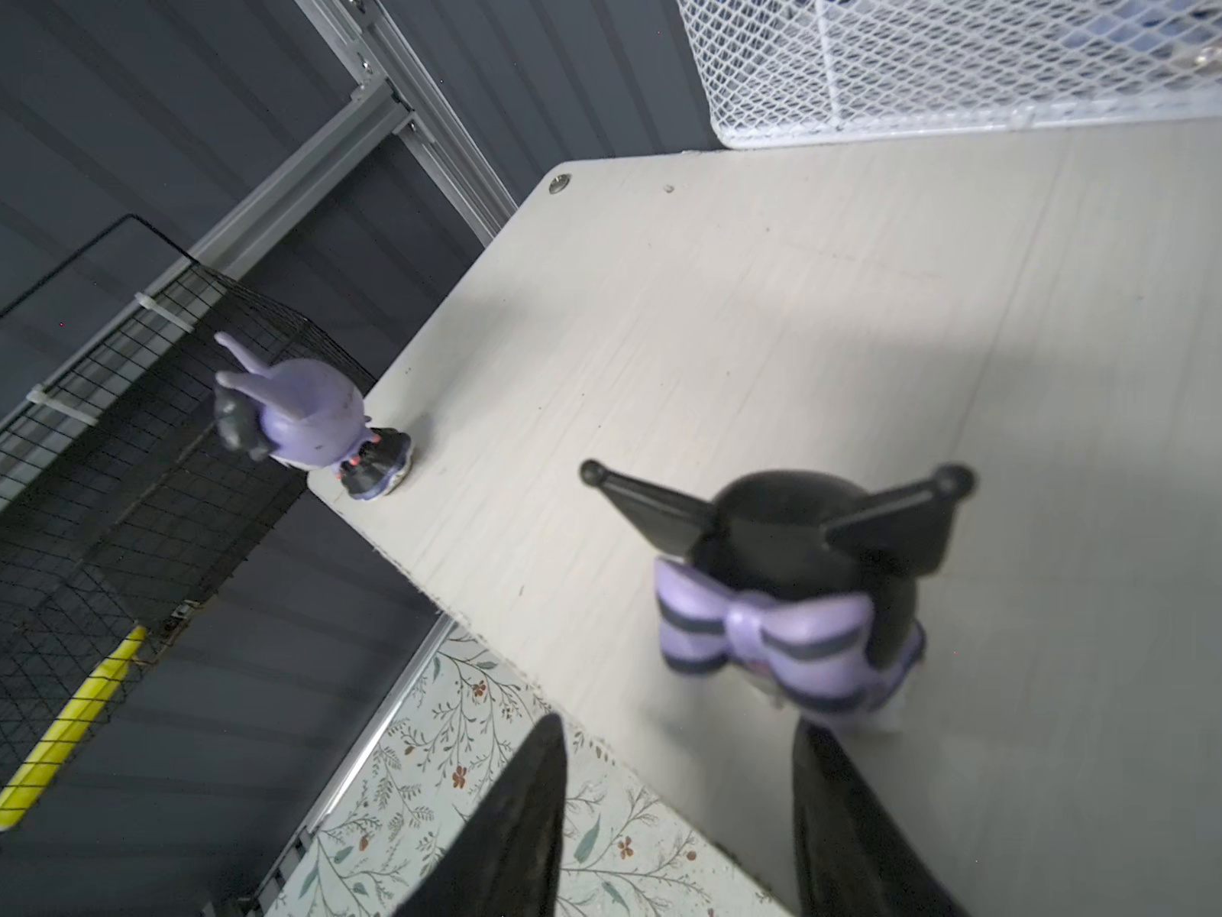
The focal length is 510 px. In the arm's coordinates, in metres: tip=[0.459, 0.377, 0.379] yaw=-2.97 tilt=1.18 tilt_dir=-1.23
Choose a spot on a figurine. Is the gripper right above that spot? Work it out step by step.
Figurine: pixel (287, 409)
Where the gripper would land: (704, 755)
Offset right in the image ≈ -0.108 m
Offset up in the image ≈ 0.086 m
Image right, in the arm's axes = (cos(yaw), sin(yaw)) = (cos(-2.97), sin(-2.97)) = (-0.985, -0.171)
Image up, in the arm's axes = (-sin(yaw), cos(yaw)) = (0.171, -0.985)
Move = offset right × image right + offset up × image up = -0.108 × (-0.985, -0.171) + 0.086 × (0.171, -0.985) = (0.121, -0.066) m
Goal = tip + move = (0.459, 0.377) + (0.121, -0.066) = (0.580, 0.311) m
Distance to move = √(0.121² + (-0.066)²) = 0.138 m
Lined up (within 0.02 m)? 0.138 ≥ 0.02, so no
